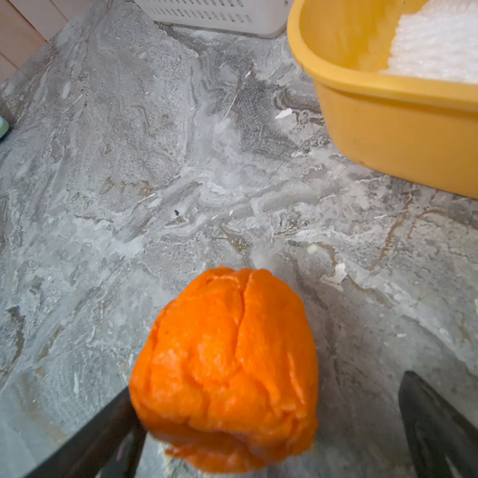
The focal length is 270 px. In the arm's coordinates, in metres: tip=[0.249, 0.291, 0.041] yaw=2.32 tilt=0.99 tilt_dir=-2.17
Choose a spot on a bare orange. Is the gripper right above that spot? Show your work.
Bare orange: at (227, 369)
Going straight down, the gripper lands at: (280, 388)
Error right in the picture ≈ -0.004 m
Error up in the picture ≈ 0.004 m
Picture right, in the arm's axes = (cos(yaw), sin(yaw)) = (cos(2.32), sin(2.32)) = (-0.681, 0.732)
Picture up, in the arm's axes = (-sin(yaw), cos(yaw)) = (-0.732, -0.681)
Move = error right · picture right + error up · picture up = -0.004 · (-0.681, 0.732) + 0.004 · (-0.732, -0.681) = (0.000, -0.006) m
New position = tip + move = (0.249, 0.291) + (0.000, -0.006) = (0.249, 0.285) m
Length of the move = √(0.000² + (-0.006)²) = 0.006 m
Lined up (within 0.02 m)? 0.006 < 0.02, so yes
